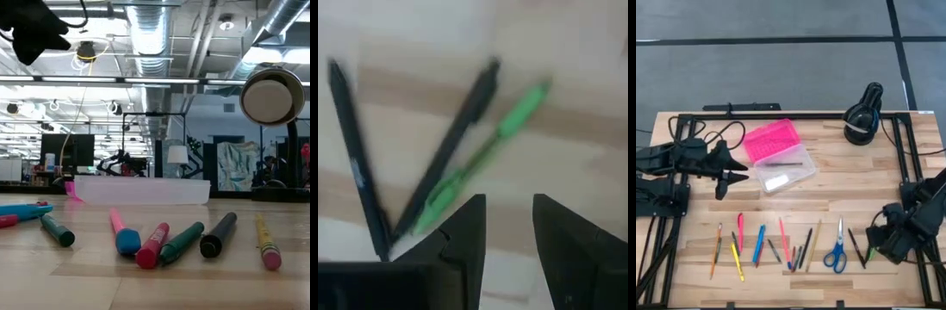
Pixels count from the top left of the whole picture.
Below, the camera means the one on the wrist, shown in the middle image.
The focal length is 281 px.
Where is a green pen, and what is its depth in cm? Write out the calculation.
Position in the image: (483, 155)
Edges: (410, 231), (547, 81)
Apparent size = sqrt((547 - 410)^2 + (231 - 81)^2) = 203 px
Physical size: about 14.2 cm
Distance from the camera = focal length * physical size / apparent size = 281 * 14.2 / 203 = 19.7 cm
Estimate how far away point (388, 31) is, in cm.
16.9
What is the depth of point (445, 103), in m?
0.181
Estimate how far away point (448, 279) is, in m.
0.044
